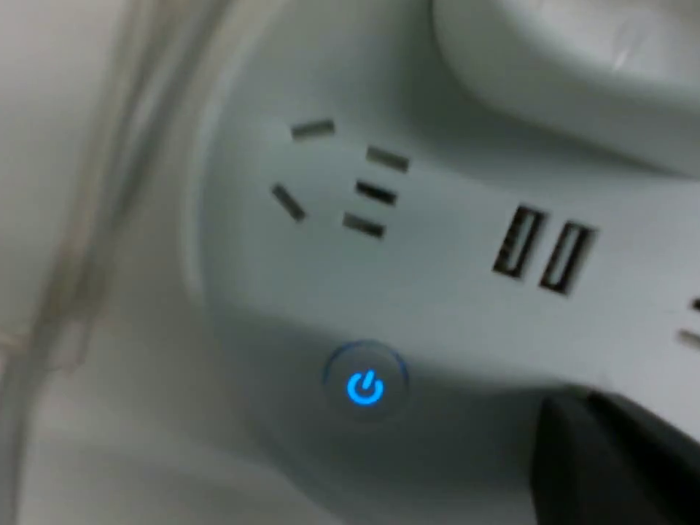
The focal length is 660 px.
- depth to the blue-lit power button at (365, 386): 12.4 cm
- measured depth of point (380, 195): 11.9 cm
- camera range to point (566, 214): 11.7 cm
- Euclidean point (604, 163)–the blue-lit power button at (365, 386): 5.8 cm
